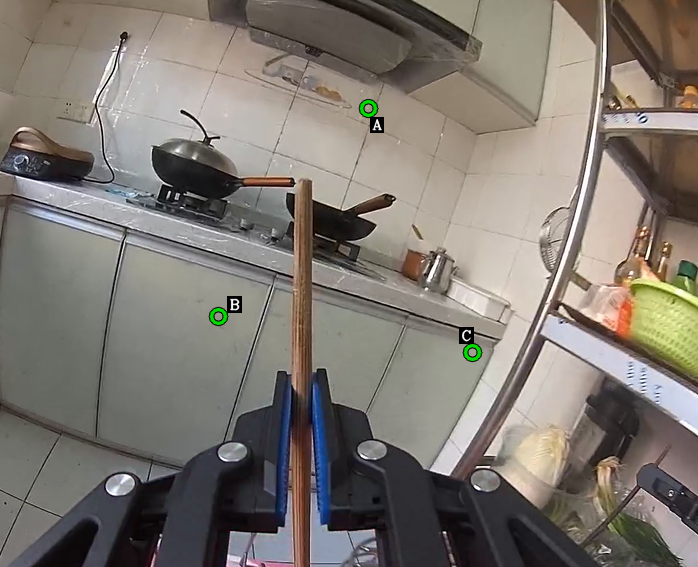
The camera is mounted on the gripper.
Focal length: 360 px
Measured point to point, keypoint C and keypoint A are 104.9 centimeters apart.
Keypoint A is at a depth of 141.7 centimeters.
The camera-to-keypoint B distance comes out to 88.0 centimeters.
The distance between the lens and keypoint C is 115.4 centimeters.
